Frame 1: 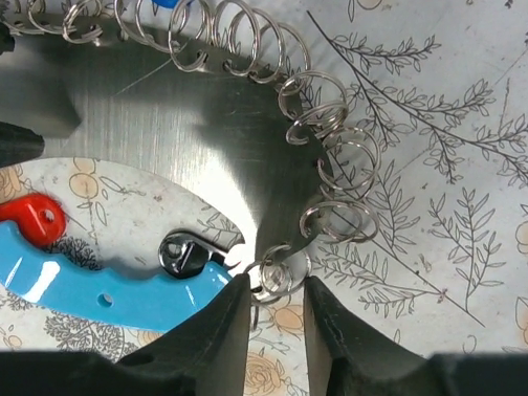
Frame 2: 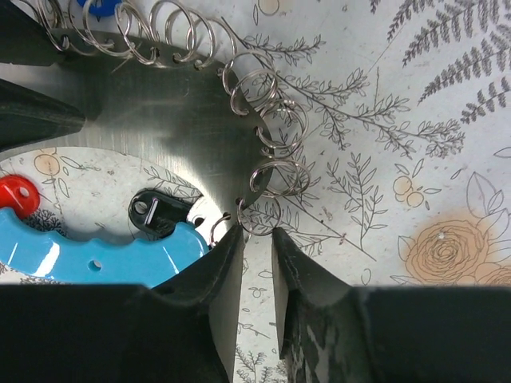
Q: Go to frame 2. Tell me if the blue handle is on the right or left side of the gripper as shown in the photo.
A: left
